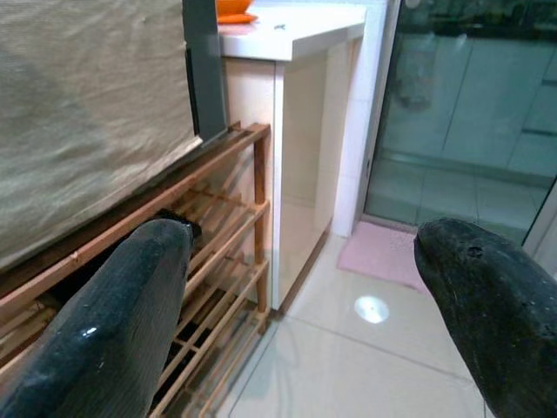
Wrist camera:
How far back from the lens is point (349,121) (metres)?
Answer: It's 1.118 metres away.
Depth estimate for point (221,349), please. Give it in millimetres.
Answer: Around 877 millimetres.
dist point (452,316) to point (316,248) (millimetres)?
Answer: Straight line: 1204 millimetres.
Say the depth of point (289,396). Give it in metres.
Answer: Its depth is about 0.862 metres.
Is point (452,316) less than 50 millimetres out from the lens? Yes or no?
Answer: No.
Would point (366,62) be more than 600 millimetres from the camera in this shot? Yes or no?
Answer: Yes.
